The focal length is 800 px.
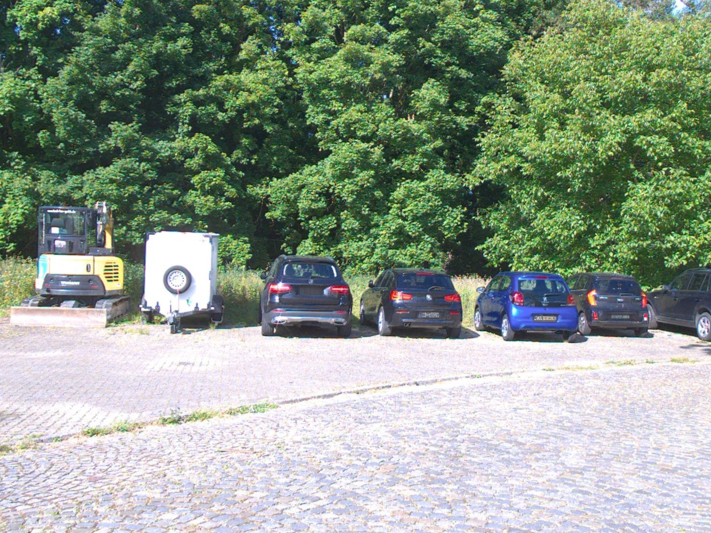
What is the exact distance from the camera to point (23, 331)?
53.1ft

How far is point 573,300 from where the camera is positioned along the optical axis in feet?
56.4

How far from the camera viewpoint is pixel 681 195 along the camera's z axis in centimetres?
2555

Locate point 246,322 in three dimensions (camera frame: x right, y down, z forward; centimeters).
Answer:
(-264, 129, 1941)

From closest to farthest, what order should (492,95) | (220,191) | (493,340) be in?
(493,340)
(220,191)
(492,95)

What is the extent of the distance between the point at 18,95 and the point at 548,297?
18.5 meters

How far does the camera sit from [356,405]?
29.4ft

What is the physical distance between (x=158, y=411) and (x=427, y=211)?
21.8 meters

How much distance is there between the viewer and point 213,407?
28.4 ft

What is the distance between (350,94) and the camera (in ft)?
98.3

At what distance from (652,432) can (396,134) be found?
73.9 feet

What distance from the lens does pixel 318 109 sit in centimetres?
2984

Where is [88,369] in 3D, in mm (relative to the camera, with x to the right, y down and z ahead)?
(-3820, 1404, 11611)

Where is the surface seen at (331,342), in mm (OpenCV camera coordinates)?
(-468, 1413, 15585)

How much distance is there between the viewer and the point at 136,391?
979 cm

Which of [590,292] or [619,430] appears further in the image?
[590,292]

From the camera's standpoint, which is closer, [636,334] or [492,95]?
[636,334]

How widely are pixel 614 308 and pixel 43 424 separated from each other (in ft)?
46.4

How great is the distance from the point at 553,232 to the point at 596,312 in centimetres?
904

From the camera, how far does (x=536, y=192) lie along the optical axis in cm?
2819

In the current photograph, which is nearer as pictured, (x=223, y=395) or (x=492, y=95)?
(x=223, y=395)

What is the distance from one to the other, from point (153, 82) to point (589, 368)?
24.0m

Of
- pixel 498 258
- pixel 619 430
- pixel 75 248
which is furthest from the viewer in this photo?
pixel 498 258
